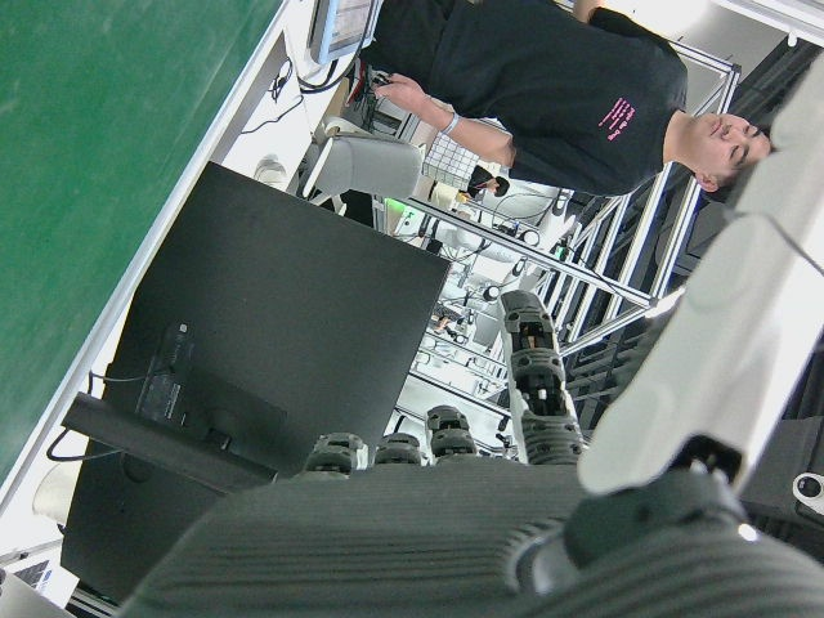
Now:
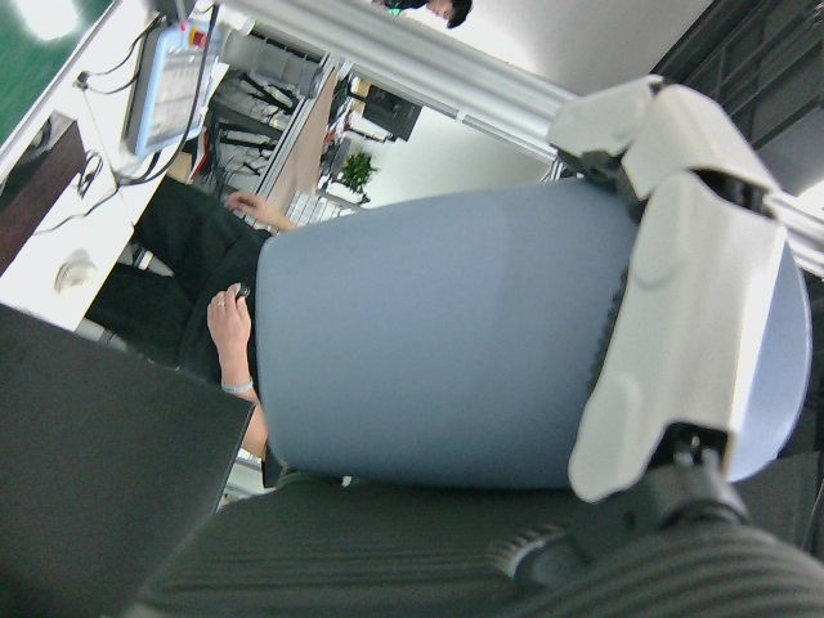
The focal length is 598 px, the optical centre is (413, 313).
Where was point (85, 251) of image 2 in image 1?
[276, 156]
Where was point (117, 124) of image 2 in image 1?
[304, 30]
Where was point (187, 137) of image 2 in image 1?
[362, 45]
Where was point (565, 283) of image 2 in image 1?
out of view
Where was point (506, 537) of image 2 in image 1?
on the gripper
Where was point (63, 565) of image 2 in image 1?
[288, 394]
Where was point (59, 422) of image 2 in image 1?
[285, 274]
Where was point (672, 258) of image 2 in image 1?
moved
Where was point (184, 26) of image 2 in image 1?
out of view
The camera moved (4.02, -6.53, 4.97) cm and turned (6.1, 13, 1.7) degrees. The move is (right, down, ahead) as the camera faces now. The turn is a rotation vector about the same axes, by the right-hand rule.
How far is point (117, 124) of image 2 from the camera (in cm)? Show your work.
Same point in image 1: (304, 30)
Lens distortion: small
Corrected for the turn = (304, 30) rotated by (-6.1, -13, -1.7) degrees = (156, 93)
Shift in x = 156 - 117 = 39 px
Pixels from centre = 156 - 413 = -257 px
Depth = (focal length · move right - pixels from centre · move ahead) / shift = (598 · 4.02 - (-257) · 4.97) / 39 = (2403.96 - (-1277.29)) / 39 = 3681.25 / 39 = 94.4 cm
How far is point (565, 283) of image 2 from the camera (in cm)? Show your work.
Same point in image 1: out of view, so can't triangulate
Estimated depth ≈ 10.2 cm
